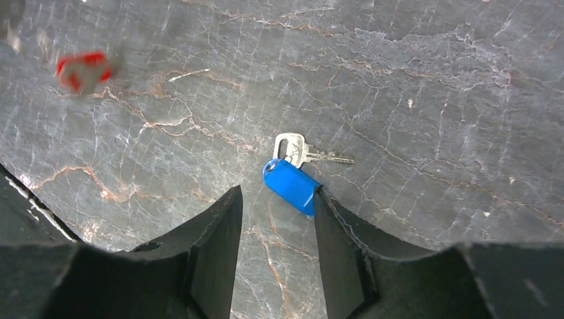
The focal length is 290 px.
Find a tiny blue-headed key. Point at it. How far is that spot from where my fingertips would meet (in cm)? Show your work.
Where the fingertips would meet: at (277, 192), depth ≈ 15.0 cm
Tiny blue-headed key: at (288, 182), depth ≈ 18.7 cm
Ahead = object depth − fingertip depth = 18.7 − 15.0 = 3.7 cm
Right of the fingertips ≈ 0.7 cm
Down from the fingertips ≈ -0.3 cm
Distance = √(ahead² + right² + down²) = √(3.7² + 0.7² + (-0.3)²) = 3.8 cm
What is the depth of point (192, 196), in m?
0.21
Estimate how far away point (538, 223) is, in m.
0.16
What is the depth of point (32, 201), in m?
0.24
